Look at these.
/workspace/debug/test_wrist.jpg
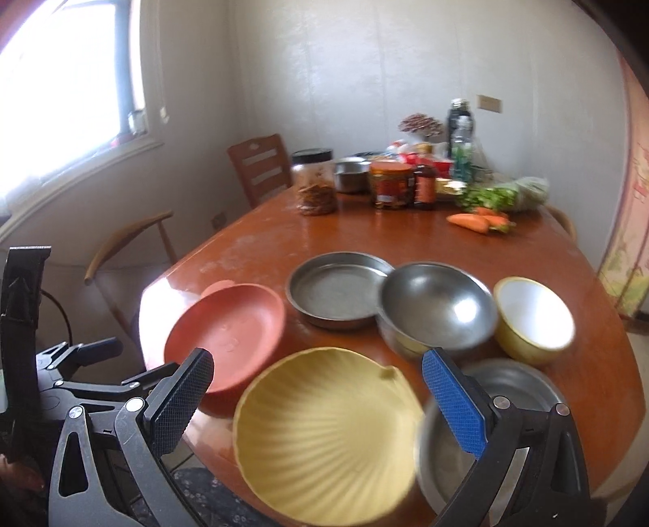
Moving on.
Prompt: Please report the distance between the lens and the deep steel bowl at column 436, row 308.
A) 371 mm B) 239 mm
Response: B) 239 mm

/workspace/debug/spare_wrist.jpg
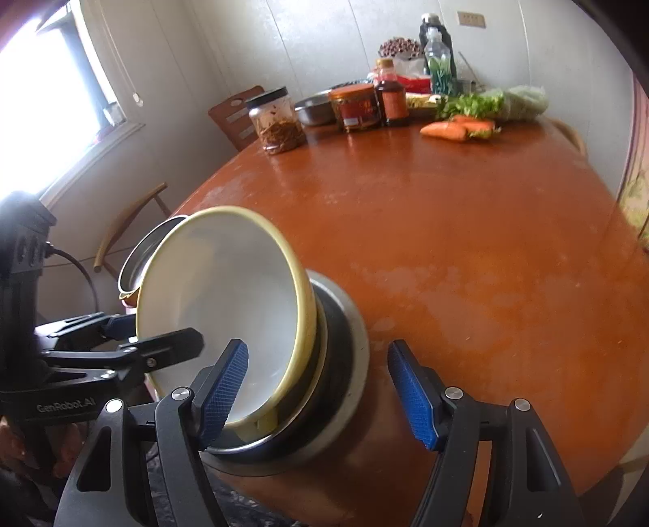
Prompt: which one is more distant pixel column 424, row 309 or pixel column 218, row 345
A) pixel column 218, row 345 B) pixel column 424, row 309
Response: B) pixel column 424, row 309

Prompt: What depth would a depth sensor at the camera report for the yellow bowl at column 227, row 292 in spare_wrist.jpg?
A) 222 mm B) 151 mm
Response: B) 151 mm

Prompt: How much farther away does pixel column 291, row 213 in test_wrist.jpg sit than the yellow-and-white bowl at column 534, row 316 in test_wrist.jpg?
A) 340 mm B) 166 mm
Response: A) 340 mm

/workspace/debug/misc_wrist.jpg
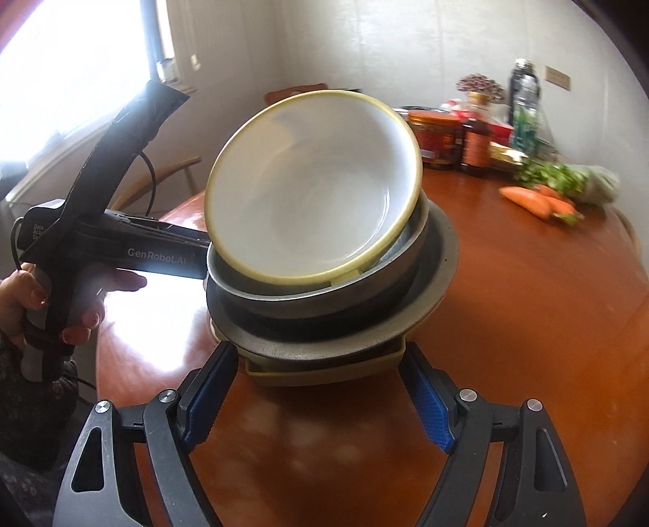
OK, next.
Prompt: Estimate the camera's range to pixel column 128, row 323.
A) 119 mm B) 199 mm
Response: B) 199 mm

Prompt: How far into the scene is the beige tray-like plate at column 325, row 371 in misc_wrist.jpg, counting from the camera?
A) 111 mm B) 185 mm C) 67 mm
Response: A) 111 mm

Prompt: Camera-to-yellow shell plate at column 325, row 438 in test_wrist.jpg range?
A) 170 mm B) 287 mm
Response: A) 170 mm

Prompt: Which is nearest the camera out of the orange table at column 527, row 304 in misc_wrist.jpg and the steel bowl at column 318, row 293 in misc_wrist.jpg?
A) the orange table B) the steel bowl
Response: B) the steel bowl

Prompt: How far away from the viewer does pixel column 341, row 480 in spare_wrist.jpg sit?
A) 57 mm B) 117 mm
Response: B) 117 mm

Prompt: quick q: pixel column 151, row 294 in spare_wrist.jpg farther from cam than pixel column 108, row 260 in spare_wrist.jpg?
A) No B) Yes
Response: A) No

